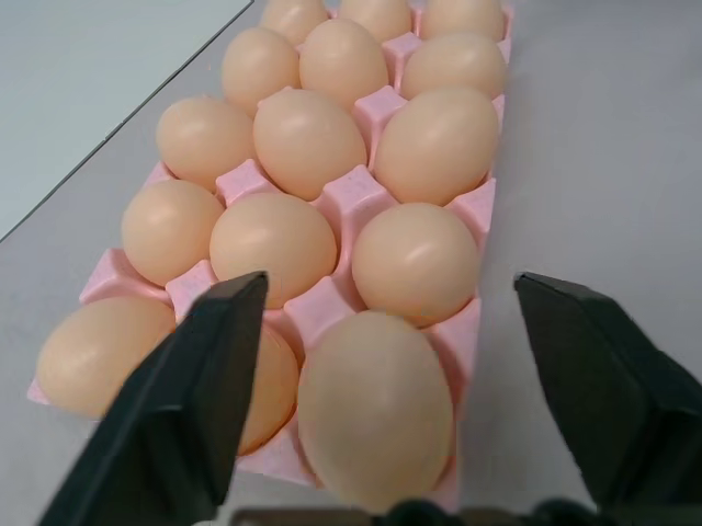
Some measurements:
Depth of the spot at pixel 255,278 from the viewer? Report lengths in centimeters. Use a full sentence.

The spot at pixel 255,278 appears at a camera distance of 10.1 centimeters.

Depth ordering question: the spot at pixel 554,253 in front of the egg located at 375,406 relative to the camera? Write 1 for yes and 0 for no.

0

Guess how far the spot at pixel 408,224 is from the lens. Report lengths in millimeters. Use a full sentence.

Relative to the camera, the spot at pixel 408,224 sits at a depth of 124 millimeters.

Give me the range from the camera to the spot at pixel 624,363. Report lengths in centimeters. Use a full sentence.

The camera is separated from the spot at pixel 624,363 by 6.6 centimeters.

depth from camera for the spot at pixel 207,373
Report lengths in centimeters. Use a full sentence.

From the lens, the spot at pixel 207,373 is about 6.6 centimeters away.

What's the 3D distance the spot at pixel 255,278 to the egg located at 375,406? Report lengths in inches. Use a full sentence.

A straight line from the spot at pixel 255,278 to the egg located at 375,406 would be 1.6 inches long.

